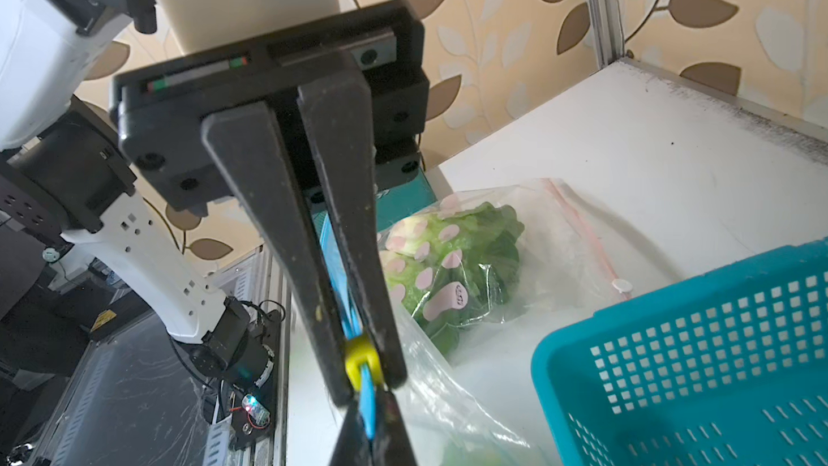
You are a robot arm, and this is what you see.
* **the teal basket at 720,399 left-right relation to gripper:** Right.
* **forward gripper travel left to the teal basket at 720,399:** 15 cm.
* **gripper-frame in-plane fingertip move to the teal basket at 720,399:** Right by 29 cm and down by 19 cm.
